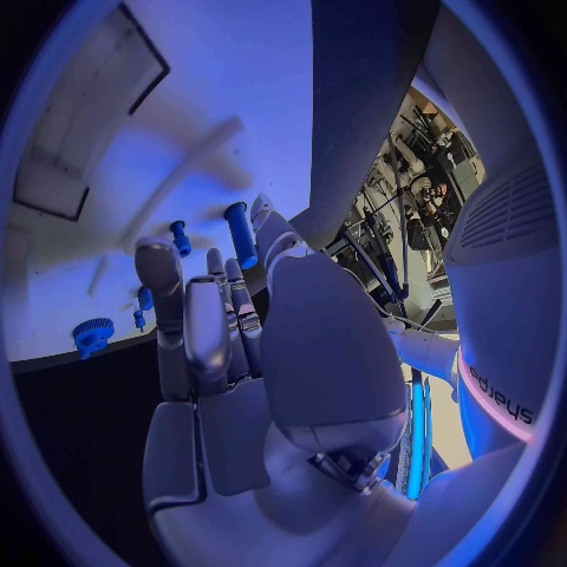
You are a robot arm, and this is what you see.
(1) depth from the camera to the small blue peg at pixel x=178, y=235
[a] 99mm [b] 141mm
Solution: a
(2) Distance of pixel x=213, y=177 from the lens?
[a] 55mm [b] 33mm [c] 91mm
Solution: c
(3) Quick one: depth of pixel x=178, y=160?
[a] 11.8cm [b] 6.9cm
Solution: b
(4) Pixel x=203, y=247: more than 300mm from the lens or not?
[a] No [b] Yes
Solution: a
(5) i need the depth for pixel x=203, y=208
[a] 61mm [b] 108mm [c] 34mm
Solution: b
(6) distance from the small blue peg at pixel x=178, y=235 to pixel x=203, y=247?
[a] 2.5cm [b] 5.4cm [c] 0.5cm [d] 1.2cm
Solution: b
